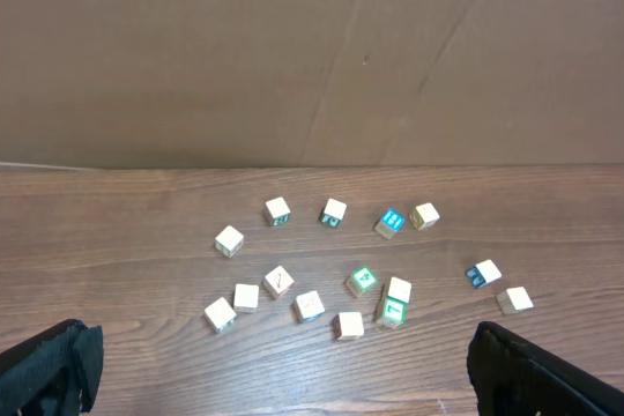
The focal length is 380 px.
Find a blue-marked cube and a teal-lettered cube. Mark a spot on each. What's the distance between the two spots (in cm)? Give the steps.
Blue-marked cube: at (483, 273), depth ≈ 57.0 cm
Teal-lettered cube: at (363, 279), depth ≈ 54.2 cm
Difference in the image plane ≈ 19.1 cm
Depth difference = 57.0 − 54.2 = 2.8 cm
Total distance = √(difference in the image plane² + depth difference²) = √(19.1² + 2.8²) = 19.3 cm
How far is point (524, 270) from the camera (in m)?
0.616
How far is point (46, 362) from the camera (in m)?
0.076
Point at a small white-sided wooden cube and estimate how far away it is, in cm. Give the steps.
Position in the image: (514, 301)
Edges: (500, 307), (527, 294)
Size in pixels = √((527 − 500)² + (307 − 294)²) = 30 px
True size ≈ 4.2 cm
Distance = focal length × true size / size in pixels = 380 × 4.2 / 30 = 53.2 cm
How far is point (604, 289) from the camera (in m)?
0.616
